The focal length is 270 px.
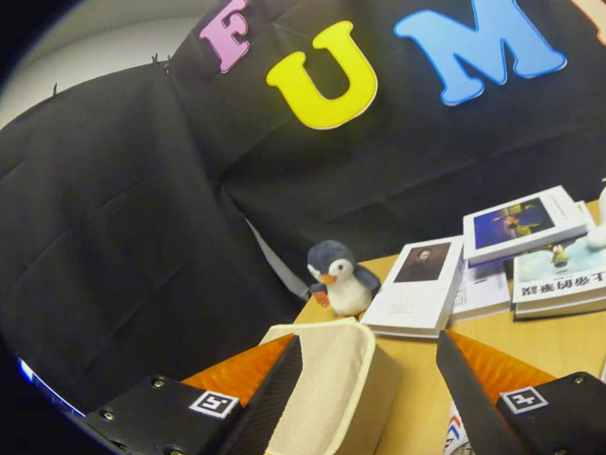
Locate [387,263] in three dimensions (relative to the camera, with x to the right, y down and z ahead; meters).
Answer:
(0.248, 0.125, 0.778)

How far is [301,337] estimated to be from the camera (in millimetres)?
453

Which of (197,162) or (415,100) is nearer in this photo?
(415,100)

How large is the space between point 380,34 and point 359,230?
2.318 ft

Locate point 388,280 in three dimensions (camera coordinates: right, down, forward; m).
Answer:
(0.186, 0.136, 0.575)

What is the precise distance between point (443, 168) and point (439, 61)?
329mm

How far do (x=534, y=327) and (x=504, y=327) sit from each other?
57 millimetres

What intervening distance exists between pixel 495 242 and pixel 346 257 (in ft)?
0.998

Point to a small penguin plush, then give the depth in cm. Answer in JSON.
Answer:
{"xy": [340, 277], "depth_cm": 56.7}

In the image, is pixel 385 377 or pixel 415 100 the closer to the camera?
pixel 385 377

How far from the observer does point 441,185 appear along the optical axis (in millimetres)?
664

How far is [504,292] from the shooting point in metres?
0.369

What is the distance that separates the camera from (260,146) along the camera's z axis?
948mm

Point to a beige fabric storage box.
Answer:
(333, 392)

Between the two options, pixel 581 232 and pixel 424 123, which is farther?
pixel 424 123

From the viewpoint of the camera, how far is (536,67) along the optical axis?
0.332m

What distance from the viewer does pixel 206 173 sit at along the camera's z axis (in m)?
1.191

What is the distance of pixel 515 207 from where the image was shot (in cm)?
45.8

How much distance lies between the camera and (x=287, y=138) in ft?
2.840
